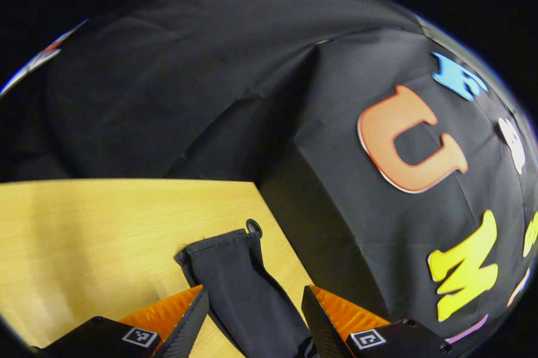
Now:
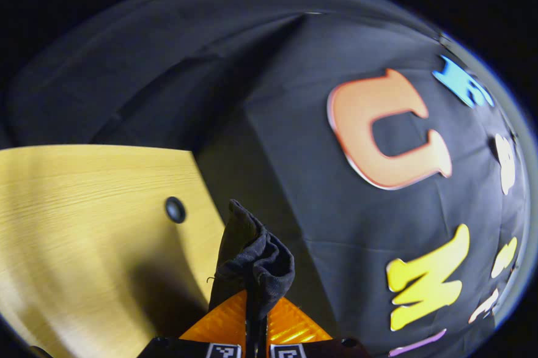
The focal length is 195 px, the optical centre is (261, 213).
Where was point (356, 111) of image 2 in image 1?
[380, 132]
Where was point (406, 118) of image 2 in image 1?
[421, 129]
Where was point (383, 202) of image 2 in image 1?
[415, 204]
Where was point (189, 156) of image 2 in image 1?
[252, 186]
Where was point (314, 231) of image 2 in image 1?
[364, 236]
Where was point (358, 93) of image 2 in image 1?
[378, 116]
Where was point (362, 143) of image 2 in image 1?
[390, 159]
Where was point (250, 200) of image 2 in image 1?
[311, 216]
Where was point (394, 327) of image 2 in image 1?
[441, 317]
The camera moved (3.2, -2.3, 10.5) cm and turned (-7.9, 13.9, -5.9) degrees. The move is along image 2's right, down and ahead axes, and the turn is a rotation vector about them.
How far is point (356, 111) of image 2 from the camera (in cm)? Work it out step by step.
Match in image 1: (380, 132)
Lens distortion: too large to triangulate
Depth by eye ≈ 32.9 cm
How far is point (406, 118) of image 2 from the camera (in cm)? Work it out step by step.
Match in image 1: (421, 129)
Lens distortion: too large to triangulate
Depth by eye ≈ 30.6 cm
